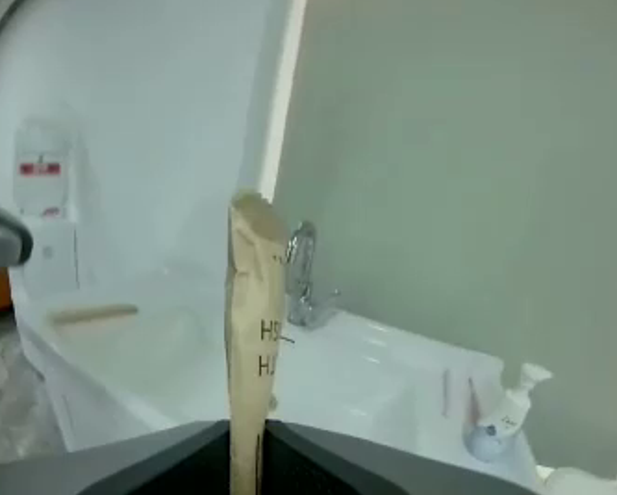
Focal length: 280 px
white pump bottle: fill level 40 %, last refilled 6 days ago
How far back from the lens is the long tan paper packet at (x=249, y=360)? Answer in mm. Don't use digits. Ninety-one millimetres
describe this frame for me A gripper holds up a tan paper packet in front of a white sink counter with a chrome faucet, a white pump bottle at the right, and pale wall panels behind.
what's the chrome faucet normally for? Dispensing water into the sink.
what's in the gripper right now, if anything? It's holding a long, narrow tan paper packet with dark printing on it.
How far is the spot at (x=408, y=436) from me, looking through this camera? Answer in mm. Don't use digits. Four hundred eight millimetres
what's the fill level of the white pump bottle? The white pump bottle is at 40 % fill.
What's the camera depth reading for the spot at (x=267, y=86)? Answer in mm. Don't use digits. Seven hundred sixty-six millimetres
